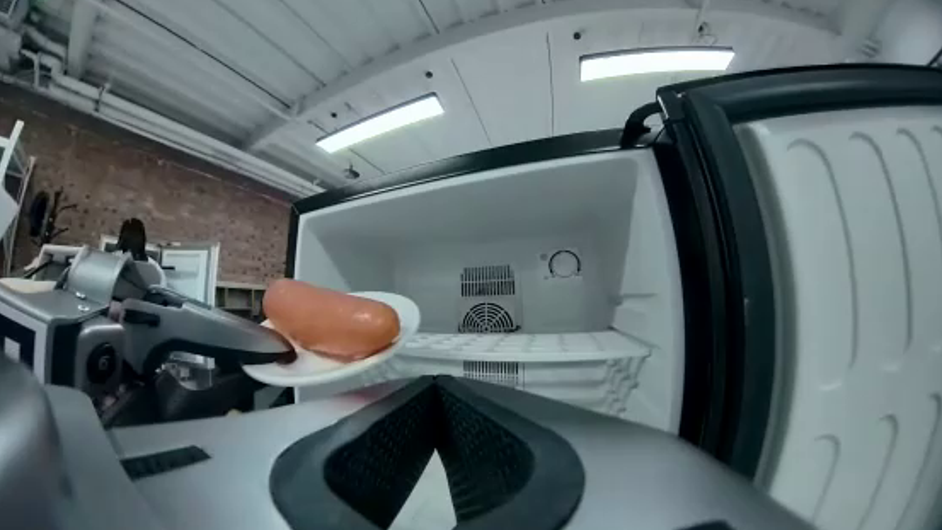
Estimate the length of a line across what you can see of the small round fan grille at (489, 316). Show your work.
True size ≈ 7.2 cm
Opposite edges: (463, 318), (509, 316)
Size in pixels = √((509 - 463)² + (318 - 316)²) = 46 px
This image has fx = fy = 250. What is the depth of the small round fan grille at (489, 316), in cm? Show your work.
Distance from the camera = focal length × true size / size in pixels = 250 × 7.2 / 46 = 39.1 cm
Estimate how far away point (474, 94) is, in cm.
207.5
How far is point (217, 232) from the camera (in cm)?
204.9
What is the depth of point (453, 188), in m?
0.23
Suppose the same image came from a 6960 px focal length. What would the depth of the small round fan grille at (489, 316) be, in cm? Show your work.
Distance from the camera = focal length × true size / size in pixels = 6960 × 7.2 / 46 = 1089.4 cm
